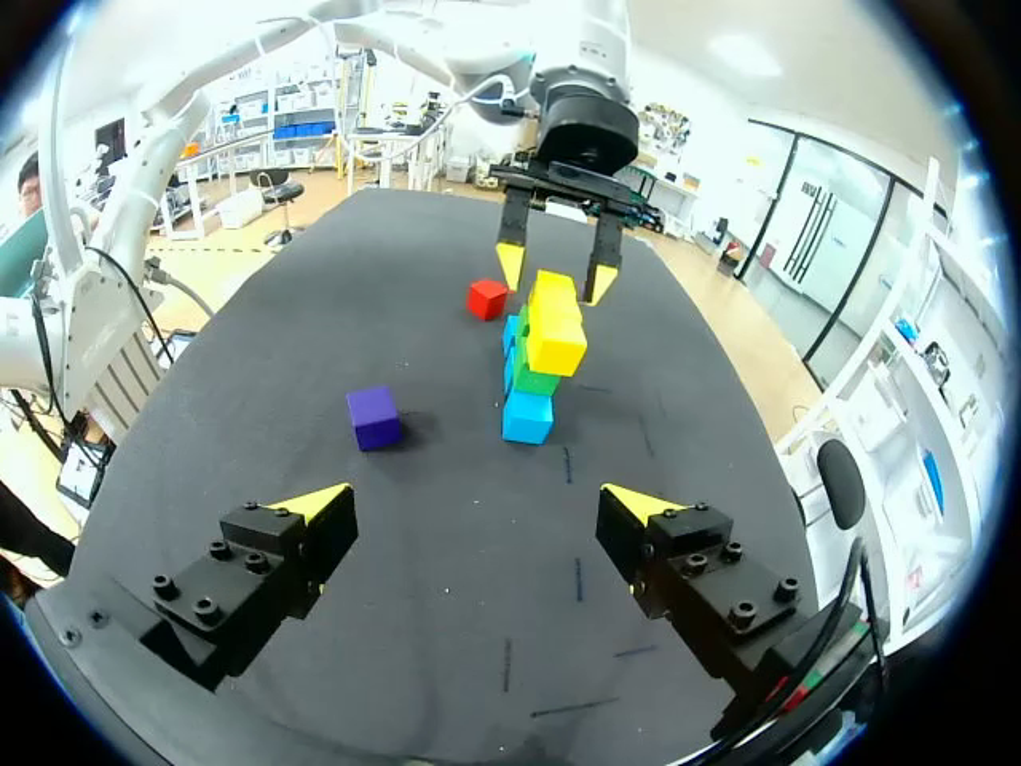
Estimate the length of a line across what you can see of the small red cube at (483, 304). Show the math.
True size ≈ 4.4 cm
Edges: (479, 319), (492, 281)
Size in the image = √((492 - 479)² + (319 - 281)²) = 40 px
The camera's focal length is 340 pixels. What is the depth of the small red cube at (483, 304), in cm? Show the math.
Depth = focal length · true size / size in the image = 340 · 4.4 / 40 = 37.4 cm
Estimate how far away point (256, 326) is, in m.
0.285
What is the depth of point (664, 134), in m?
3.088
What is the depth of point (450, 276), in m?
0.408
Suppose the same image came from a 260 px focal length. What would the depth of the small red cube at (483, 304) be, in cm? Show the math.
Depth = focal length · true size / size in the image = 260 · 4.4 / 40 = 28.6 cm
